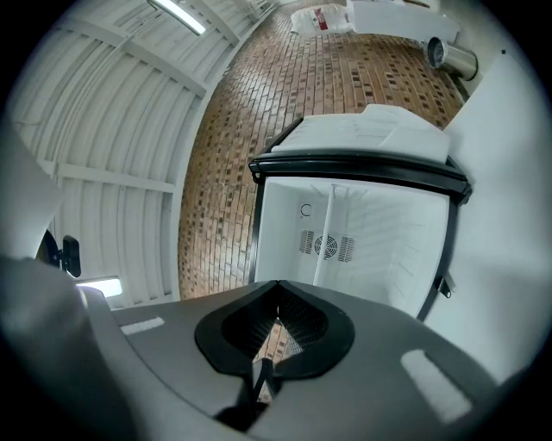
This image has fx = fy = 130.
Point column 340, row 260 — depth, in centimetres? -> 41.7 centimetres
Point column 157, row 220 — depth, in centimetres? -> 132.0 centimetres
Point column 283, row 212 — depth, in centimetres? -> 38.4 centimetres
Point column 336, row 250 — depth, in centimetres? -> 42.2 centimetres
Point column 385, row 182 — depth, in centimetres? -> 19.6 centimetres
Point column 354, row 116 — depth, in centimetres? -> 34.5 centimetres
